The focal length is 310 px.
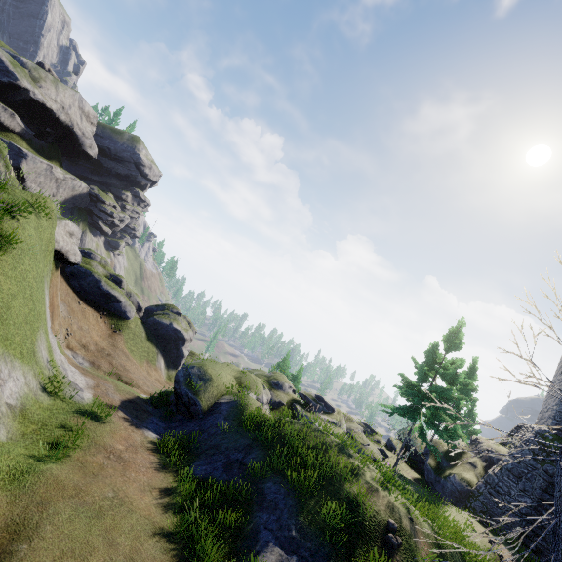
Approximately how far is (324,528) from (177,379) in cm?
1078

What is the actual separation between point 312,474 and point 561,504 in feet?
24.8

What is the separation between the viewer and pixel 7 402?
382 inches

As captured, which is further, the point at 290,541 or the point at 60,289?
the point at 60,289

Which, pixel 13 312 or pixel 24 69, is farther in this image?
pixel 24 69

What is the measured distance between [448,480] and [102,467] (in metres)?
24.9

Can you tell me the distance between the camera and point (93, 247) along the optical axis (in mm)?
66052

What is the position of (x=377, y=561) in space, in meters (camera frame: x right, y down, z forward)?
(2.48, 7.22, 7.96)

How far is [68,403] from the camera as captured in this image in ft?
41.9

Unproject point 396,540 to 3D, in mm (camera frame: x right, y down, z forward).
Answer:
(3312, 7415, 8848)

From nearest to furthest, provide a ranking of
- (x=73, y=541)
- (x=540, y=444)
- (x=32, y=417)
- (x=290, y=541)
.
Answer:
(x=73, y=541), (x=290, y=541), (x=32, y=417), (x=540, y=444)

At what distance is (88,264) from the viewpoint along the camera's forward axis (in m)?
28.0

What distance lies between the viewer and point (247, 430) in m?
13.2

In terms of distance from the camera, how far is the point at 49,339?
15.0m

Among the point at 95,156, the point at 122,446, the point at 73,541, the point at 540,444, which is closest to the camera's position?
the point at 73,541

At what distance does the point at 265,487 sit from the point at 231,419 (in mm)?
4532

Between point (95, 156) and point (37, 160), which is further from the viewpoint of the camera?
point (95, 156)

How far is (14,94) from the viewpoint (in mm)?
43895

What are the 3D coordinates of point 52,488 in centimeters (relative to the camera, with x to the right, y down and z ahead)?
(-586, 532, 808)

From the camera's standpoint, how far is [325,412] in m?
23.8

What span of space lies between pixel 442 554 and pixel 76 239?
24.0 meters

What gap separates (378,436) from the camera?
95.7ft

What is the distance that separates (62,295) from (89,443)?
16.9 meters
